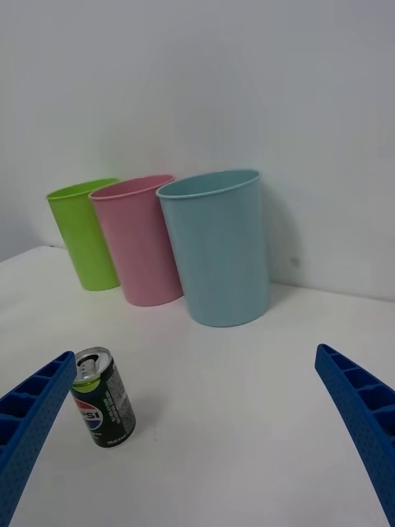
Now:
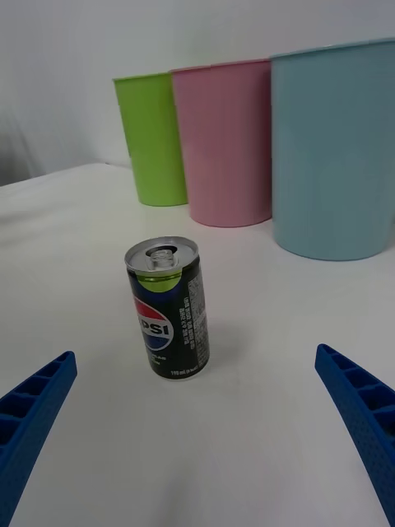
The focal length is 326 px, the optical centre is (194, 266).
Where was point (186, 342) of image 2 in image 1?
[113, 419]
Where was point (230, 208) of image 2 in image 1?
[153, 291]
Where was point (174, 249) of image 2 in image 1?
[96, 357]
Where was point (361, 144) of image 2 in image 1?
[225, 251]
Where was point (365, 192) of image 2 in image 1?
[237, 279]
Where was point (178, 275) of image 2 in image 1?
[98, 379]
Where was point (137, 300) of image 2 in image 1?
[75, 399]
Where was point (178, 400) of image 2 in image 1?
[114, 462]
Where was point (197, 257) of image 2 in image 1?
[110, 361]
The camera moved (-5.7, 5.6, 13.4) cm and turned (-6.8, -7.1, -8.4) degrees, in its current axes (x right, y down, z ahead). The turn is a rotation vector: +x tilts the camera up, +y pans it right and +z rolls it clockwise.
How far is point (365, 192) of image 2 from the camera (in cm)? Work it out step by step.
Same point in image 1: (237, 279)
Lens distortion: small
Corrected for the turn = (237, 279) rotated by (6.8, 7.1, 8.4) degrees = (279, 250)
Shift in x = 279 - 365 = -86 px
Pixels from centre = 279 - 194 = 85 px
Depth = (focal length * move right - pixels from centre * move ahead) / shift = (326 * (-5.7) - 85 * 13.4) / (-86) = (-1858.2 - 1139) / (-86) = -2997.2 / (-86) = 34.9 cm
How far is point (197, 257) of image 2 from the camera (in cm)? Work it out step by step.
Same point in image 1: (110, 361)
Lens distortion: small
Corrected for the turn = (110, 361) rotated by (6.8, 7.1, 8.4) degrees = (144, 309)
Shift in x = 144 - 197 = -53 px
Pixels from centre = 144 - 194 = -50 px
Depth = (focal length * move right - pixels from centre * move ahead) / shift = (326 * (-5.7) - (-50) * 13.4) / (-53) = (-1858.2 - (-670)) / (-53) = -1188.2 / (-53) = 22.4 cm
